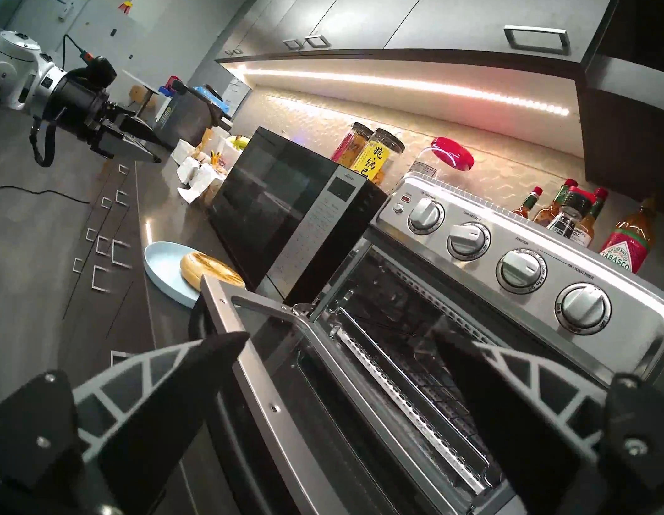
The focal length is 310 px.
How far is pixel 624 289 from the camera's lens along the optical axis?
236 mm

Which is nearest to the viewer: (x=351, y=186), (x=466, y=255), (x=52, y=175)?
(x=466, y=255)

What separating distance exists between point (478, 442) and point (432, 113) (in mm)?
932

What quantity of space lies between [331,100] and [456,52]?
994mm

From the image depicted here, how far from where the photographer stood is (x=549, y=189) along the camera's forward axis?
653 mm

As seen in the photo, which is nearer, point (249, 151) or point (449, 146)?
point (449, 146)

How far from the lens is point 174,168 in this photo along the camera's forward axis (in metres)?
1.22

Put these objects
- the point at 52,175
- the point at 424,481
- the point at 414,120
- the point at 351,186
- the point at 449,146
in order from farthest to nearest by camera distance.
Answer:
the point at 52,175
the point at 414,120
the point at 449,146
the point at 351,186
the point at 424,481

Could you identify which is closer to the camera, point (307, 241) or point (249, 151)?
point (307, 241)

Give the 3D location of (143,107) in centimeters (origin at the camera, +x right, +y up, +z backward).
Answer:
(-259.3, 205.7, -385.8)

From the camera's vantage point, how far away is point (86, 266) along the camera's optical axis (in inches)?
38.17

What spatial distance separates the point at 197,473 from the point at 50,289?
1687 millimetres

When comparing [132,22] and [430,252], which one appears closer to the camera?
[430,252]

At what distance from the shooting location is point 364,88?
1.09 meters

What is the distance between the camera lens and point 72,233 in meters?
1.83

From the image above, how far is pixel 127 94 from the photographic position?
411.2 cm

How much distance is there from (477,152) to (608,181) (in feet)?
1.15

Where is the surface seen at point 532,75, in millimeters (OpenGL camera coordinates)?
(338, 309, -451)

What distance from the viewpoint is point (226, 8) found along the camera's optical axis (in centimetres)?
414.7

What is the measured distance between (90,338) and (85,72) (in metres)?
0.55

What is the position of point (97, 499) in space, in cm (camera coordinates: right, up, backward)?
(-4.6, -4.8, -4.7)

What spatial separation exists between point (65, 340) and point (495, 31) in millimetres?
1468

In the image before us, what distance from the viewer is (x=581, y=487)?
4.5 cm
